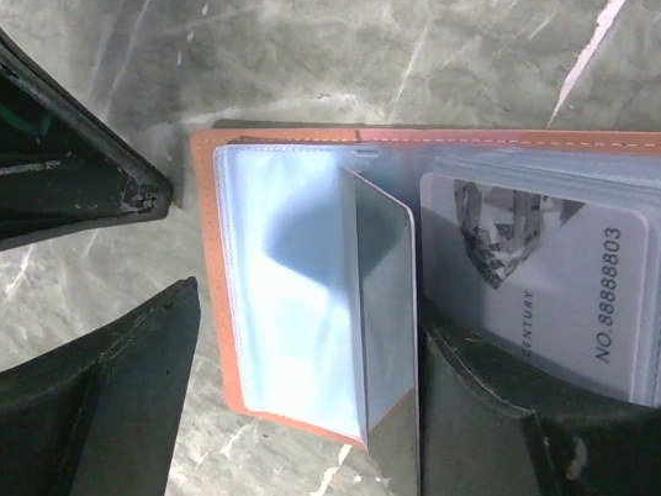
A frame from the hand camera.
Input: From the camera's point of view, is the spot at [355, 278] more than 300 mm away? (Y/N)
Output: N
Input: How far into the scene is the spot at [109, 122], counting from the camera? I need it in mm. Digits only.
Output: 200
Input: What distance separates the spot at [127, 289] from the spot at [109, 122]? I need it in mm. Digits only.
Output: 71
Input: Who's closer to the camera, the spot at [31, 191] or the spot at [83, 437]?
Output: spot at [83, 437]
